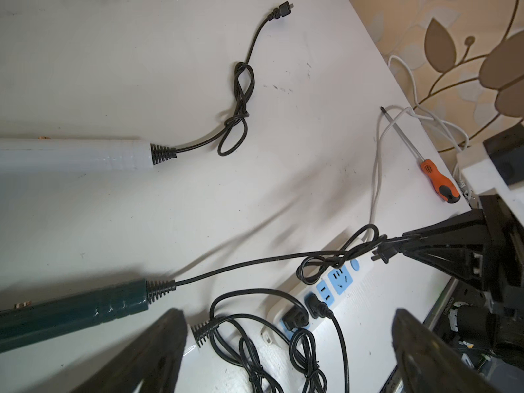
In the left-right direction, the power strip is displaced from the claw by seven centimetres to the right.
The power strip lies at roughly thirty-two centimetres from the camera.
